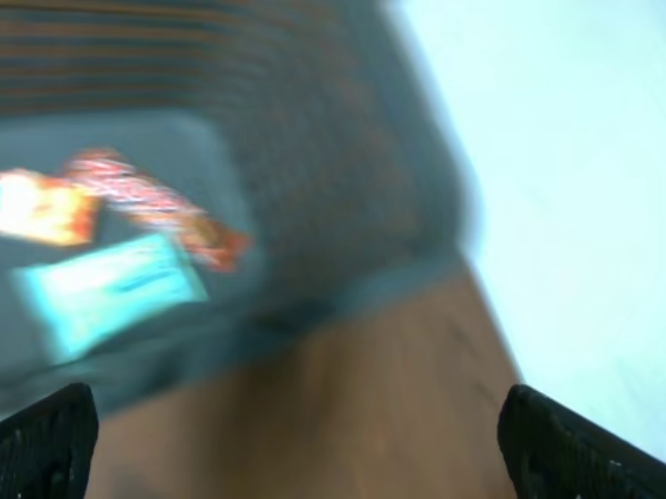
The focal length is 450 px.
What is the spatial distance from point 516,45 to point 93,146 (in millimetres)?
536

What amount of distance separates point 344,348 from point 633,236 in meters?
0.37

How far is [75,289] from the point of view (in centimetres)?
35.8

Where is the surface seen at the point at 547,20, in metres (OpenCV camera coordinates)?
(0.263, -0.284, 0.576)

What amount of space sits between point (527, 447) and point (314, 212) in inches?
13.83

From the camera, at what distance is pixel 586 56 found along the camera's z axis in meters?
0.56

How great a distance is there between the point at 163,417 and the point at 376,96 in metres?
0.35

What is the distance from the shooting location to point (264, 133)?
449 mm

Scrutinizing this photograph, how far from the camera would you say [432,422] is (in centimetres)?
59.0

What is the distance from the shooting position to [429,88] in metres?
0.72

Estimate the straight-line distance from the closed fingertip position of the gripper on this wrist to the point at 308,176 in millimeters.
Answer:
339

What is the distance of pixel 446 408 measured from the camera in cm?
61.0

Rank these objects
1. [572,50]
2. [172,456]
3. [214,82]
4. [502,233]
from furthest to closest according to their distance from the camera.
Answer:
[502,233], [572,50], [214,82], [172,456]

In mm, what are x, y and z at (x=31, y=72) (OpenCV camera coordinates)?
(-248, -145, 347)

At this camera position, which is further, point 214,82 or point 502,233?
point 502,233

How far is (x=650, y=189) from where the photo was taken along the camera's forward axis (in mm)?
542

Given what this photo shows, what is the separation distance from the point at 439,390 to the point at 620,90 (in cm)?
42.1

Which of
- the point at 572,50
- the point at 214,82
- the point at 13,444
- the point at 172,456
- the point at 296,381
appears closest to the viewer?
the point at 13,444

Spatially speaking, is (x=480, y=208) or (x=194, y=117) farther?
(x=480, y=208)

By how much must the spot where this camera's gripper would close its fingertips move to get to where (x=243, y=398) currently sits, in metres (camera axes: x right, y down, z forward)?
(-0.085, 0.122, 0.370)

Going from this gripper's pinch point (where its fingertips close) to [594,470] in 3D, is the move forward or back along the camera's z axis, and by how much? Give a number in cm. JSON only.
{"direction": "back", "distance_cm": 2.6}

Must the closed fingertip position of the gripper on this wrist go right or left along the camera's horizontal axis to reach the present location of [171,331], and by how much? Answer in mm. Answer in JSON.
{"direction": "left", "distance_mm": 142}

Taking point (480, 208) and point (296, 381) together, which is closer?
point (296, 381)

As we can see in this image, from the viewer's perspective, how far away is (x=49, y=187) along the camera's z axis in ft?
1.28

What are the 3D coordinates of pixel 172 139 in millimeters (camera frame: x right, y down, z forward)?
(-174, -119, 473)

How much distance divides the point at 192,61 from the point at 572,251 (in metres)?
0.52

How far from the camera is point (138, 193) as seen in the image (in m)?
0.42
